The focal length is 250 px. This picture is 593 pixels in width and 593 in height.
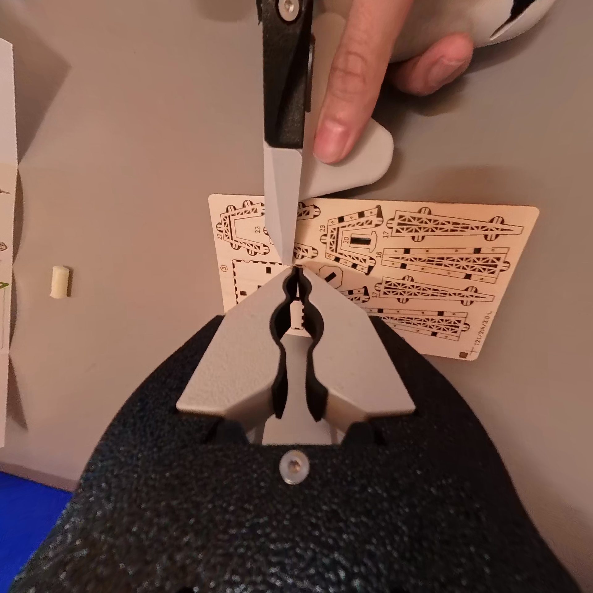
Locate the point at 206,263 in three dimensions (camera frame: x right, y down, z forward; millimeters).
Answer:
(-66, -24, 183)

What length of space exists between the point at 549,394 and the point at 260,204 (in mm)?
206

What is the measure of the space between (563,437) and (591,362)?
0.050 metres

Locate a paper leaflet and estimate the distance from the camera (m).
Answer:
(5, 224), 0.202 m

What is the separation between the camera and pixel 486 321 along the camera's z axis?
140 millimetres

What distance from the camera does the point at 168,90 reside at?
0.544ft

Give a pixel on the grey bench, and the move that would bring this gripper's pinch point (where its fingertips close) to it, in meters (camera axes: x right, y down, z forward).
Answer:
[144, 144], offset (-0.107, -0.093, 0.023)

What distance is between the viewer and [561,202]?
13.3 cm

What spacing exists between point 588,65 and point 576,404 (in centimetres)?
18.1

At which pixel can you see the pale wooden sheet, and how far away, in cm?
[417, 276], 13.6 cm

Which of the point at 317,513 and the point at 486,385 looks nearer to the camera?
the point at 317,513

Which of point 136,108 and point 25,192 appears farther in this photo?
point 25,192

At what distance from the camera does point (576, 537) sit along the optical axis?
0.531 feet

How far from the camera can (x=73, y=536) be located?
0.144 ft

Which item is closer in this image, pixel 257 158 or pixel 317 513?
pixel 317 513

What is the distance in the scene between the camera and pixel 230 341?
85 mm

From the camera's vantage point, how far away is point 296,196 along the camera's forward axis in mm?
115

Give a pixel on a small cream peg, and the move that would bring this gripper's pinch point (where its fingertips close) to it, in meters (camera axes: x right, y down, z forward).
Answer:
(59, 282), offset (-0.194, 0.003, 0.051)

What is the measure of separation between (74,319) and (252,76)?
0.236 metres

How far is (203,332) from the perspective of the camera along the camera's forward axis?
0.089 m

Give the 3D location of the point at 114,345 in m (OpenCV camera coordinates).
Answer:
(-0.156, 0.042, 0.213)
